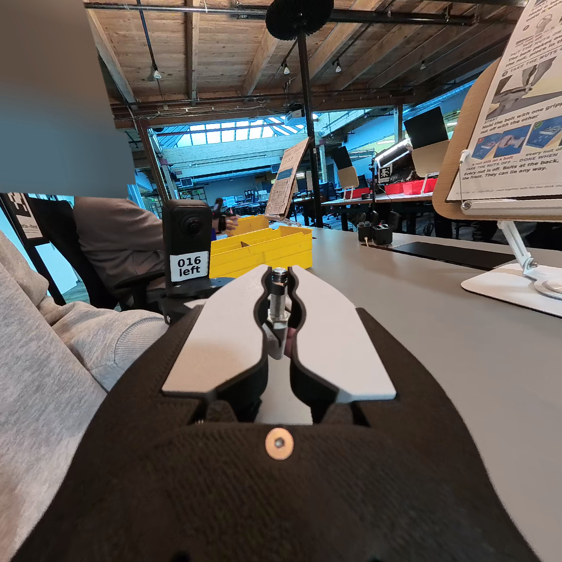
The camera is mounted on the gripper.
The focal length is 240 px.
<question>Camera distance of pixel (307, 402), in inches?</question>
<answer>3.0 inches or so.</answer>
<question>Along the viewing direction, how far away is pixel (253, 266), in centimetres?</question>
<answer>That's 56.2 centimetres.</answer>
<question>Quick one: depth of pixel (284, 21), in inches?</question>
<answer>Looks like 55.8 inches.</answer>
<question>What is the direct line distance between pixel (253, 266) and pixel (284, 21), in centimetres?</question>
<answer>Looks like 175.1 centimetres.</answer>
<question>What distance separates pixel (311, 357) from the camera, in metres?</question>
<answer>0.075 metres or so.</answer>
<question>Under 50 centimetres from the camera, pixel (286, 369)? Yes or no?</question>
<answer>yes</answer>
